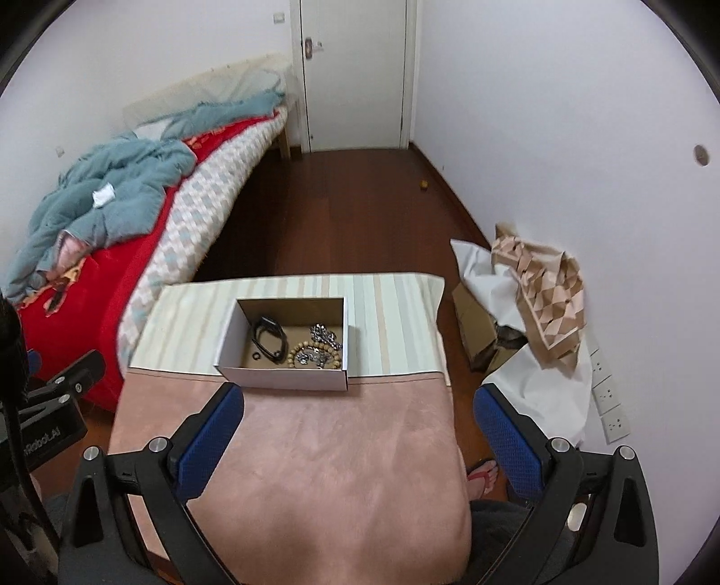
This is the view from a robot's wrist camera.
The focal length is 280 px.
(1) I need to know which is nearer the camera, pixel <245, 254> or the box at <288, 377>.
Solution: the box at <288, 377>
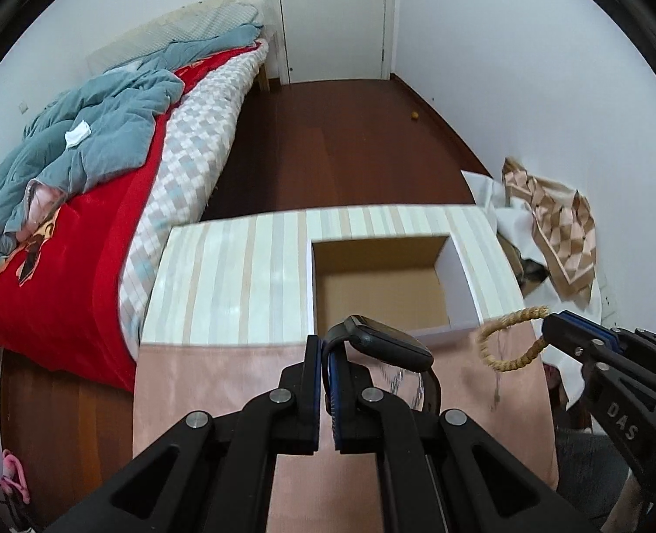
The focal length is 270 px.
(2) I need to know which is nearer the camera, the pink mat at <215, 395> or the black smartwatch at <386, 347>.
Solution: the black smartwatch
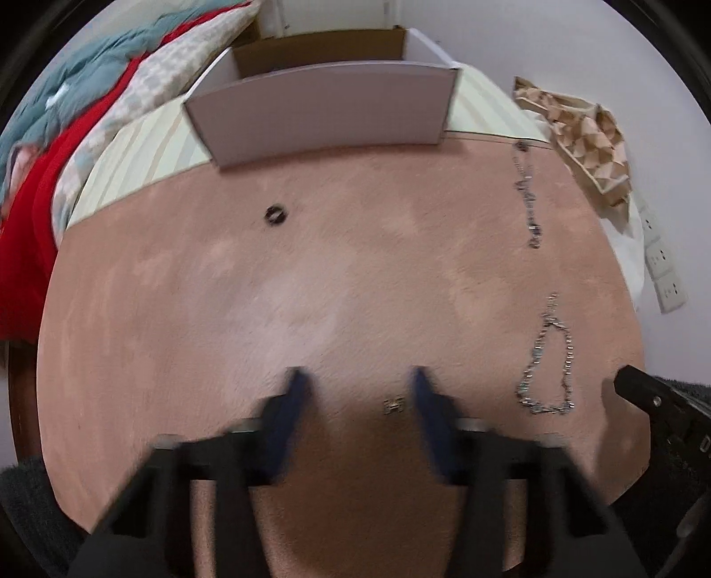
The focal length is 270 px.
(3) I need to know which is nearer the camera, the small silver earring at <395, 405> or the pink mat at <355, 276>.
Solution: the small silver earring
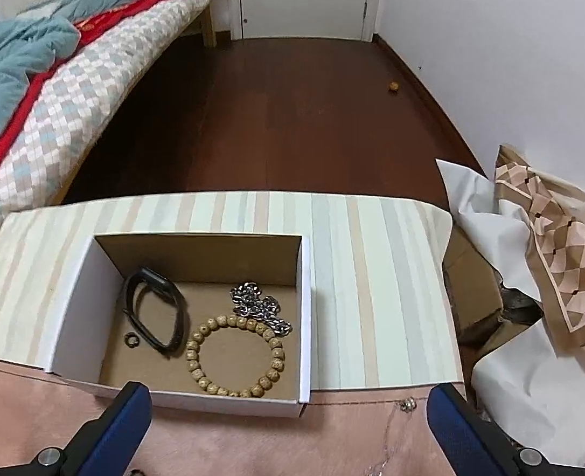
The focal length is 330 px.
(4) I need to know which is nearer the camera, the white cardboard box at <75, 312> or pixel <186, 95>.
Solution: the white cardboard box at <75, 312>
